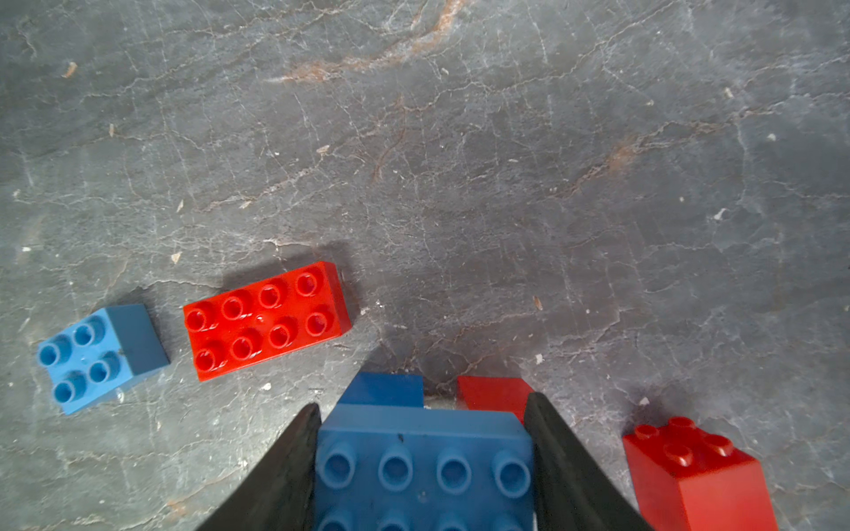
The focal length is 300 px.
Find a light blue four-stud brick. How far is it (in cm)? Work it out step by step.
Position in the image: (92, 359)
Endpoints: (82, 319), (117, 387)
Apparent span = √((117 − 82)² + (387 − 319)²) = 76 px
Real span ≈ 3.1 cm
Depth = focal length × real span ÷ apparent span = 300 × 3.1 ÷ 76 = 12.2 cm
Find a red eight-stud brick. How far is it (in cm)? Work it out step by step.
Position in the image: (267, 317)
Endpoints: (254, 283), (277, 356)
Apparent span = √((277 − 254)² + (356 − 283)²) = 77 px
Real span ≈ 3.1 cm
Depth = focal length × real span ÷ apparent span = 300 × 3.1 ÷ 77 = 12.1 cm
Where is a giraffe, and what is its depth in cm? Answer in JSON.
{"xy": [423, 455], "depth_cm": 8.0}
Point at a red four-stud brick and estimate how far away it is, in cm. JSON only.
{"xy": [689, 464], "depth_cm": 11.5}
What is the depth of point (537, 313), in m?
0.146
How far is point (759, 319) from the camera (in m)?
0.145
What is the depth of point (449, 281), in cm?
14.7
